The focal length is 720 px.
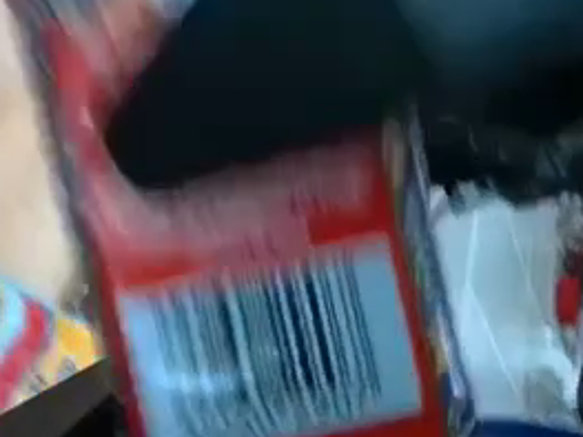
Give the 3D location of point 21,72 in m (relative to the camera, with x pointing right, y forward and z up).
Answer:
(-0.126, 0.341, 0.068)

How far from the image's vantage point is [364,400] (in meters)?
0.072

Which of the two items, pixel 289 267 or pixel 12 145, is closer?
pixel 289 267

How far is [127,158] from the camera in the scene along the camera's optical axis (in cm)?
7.2

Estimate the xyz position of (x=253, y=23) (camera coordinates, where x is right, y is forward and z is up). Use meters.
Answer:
(-0.003, 0.067, 0.018)

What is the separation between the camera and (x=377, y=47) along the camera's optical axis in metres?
0.065

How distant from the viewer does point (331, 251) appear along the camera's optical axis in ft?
0.238

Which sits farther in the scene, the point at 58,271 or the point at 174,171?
the point at 58,271

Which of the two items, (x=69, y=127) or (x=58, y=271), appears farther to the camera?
(x=58, y=271)

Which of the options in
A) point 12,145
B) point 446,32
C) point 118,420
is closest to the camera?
point 446,32

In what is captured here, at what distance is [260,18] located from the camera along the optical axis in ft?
0.218

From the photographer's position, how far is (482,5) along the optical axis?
0.063 m

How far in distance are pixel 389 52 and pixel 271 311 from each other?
0.092ft

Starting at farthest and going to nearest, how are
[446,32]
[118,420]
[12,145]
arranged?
[12,145] > [118,420] > [446,32]

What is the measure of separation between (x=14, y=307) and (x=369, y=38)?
0.846ft

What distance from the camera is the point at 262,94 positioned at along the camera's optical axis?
2.65 inches

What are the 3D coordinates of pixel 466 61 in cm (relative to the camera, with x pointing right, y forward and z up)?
(1.6, 6.5, 1.4)

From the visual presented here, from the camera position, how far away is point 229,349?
0.241 ft

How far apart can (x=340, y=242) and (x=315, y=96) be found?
1.5 centimetres

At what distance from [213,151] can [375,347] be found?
0.025 meters

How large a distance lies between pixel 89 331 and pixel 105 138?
0.277 meters

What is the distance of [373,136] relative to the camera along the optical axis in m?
0.071
